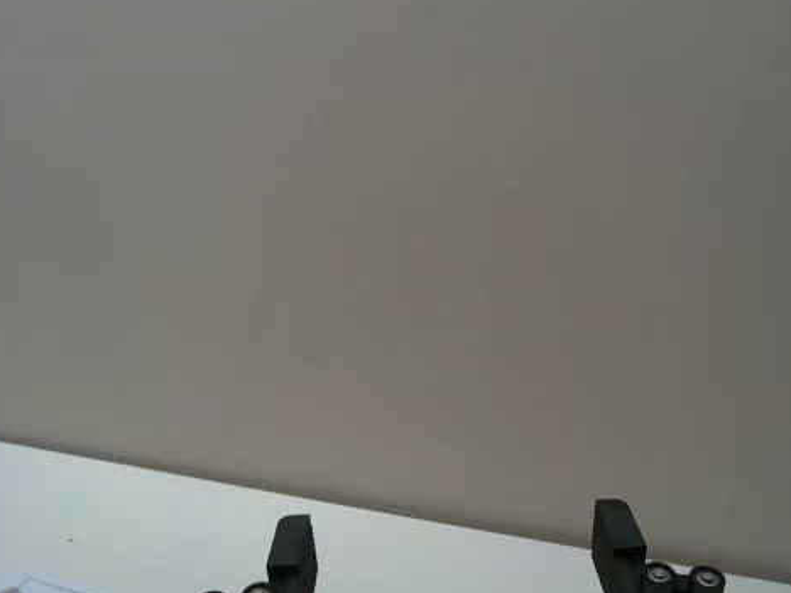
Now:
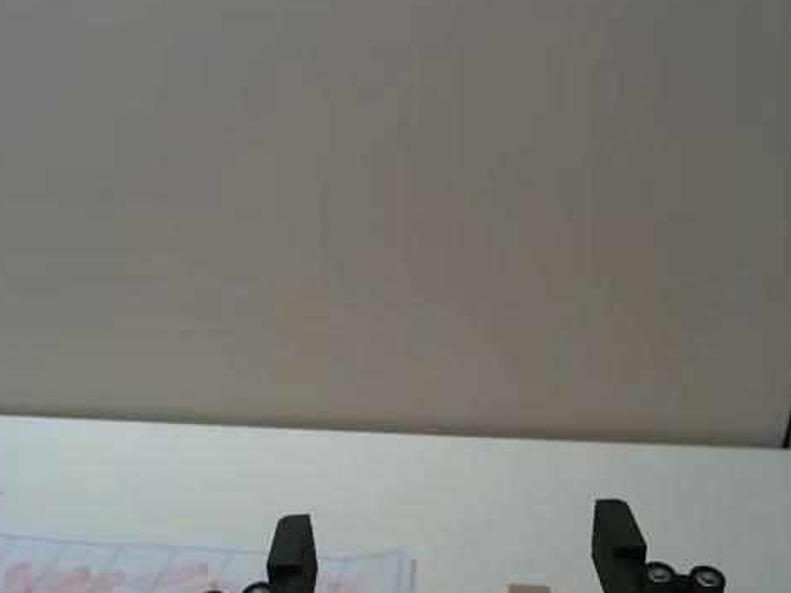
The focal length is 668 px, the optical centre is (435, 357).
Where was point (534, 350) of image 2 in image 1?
[622, 463]
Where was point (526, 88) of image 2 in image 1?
[641, 196]
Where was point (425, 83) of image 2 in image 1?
[535, 183]
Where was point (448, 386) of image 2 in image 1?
[526, 488]
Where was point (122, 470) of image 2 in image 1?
[187, 535]
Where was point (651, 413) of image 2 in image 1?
[746, 545]
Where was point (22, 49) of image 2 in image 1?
[151, 122]
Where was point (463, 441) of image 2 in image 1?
[536, 549]
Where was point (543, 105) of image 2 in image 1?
[657, 214]
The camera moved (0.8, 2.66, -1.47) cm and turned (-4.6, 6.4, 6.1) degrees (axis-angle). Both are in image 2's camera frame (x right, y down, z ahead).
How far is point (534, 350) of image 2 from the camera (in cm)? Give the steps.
Match in image 1: (622, 463)
Lens distortion: small
Corrected for the turn = (622, 463) rotated by (4.6, -6.4, -6.1) degrees = (550, 391)
Disparity in y = 391 - 350 = 41 px
Pixels from centre = 391 - 357 = 34 px
Depth = (focal length * move down - pixels from centre * move ahead) / disparity = (668 * 2.66 - 34 * (-1.47)) / 41 = (1776.88 - (-49.98)) / 41 = 1826.86 / 41 = 44.6 cm
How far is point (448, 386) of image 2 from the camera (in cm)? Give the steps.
Match in image 1: (526, 488)
Lens distortion: small
Corrected for the turn = (526, 488) rotated by (4.6, -6.4, -6.1) degrees = (461, 426)
Disparity in y = 426 - 386 = 40 px
Pixels from centre = 426 - 357 = 69 px
Depth = (focal length * move down - pixels from centre * move ahead) / disparity = (668 * 2.66 - 69 * (-1.47)) / 40 = (1776.88 - (-101.43)) / 40 = 1878.31 / 40 = 47.0 cm
